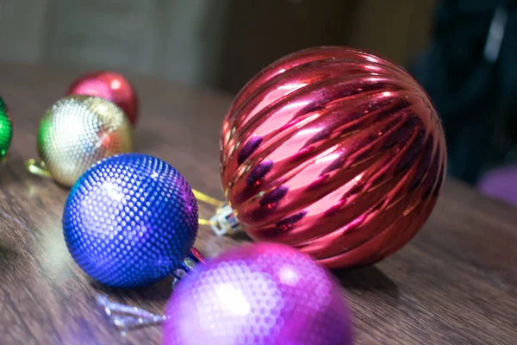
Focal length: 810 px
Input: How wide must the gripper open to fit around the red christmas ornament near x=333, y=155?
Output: 0.060 meters
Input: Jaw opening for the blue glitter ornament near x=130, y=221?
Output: 0.033 meters
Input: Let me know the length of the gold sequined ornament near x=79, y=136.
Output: 0.035 meters
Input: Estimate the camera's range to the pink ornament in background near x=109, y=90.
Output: 0.315 meters
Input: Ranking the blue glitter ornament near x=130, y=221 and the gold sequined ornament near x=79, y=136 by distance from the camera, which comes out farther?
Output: The gold sequined ornament
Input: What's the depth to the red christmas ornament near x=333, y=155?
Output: 0.210 meters
